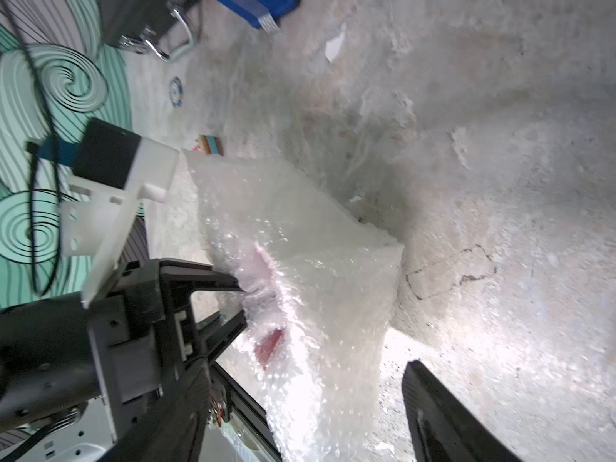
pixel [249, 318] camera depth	0.171 m
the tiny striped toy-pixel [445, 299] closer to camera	pixel [445, 299]
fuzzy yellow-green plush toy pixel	not found
